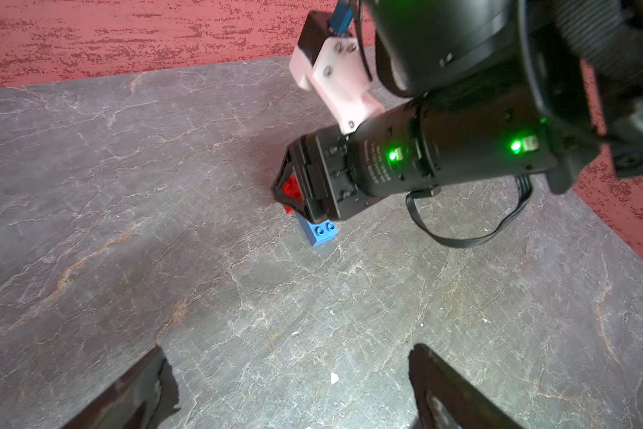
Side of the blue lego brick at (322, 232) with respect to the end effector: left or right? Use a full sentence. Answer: With the gripper as reference, the blue lego brick at (322, 232) sits to the right.
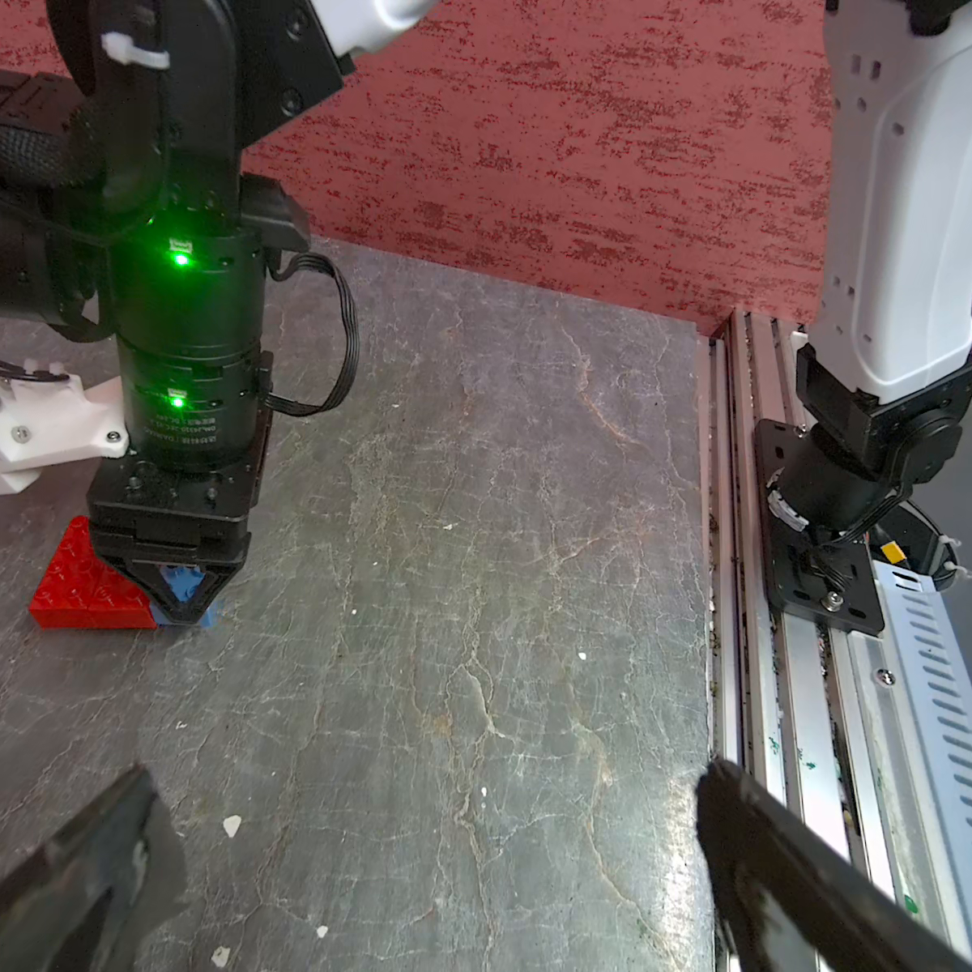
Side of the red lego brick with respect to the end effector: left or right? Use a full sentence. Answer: With the gripper as reference, the red lego brick sits to the left.
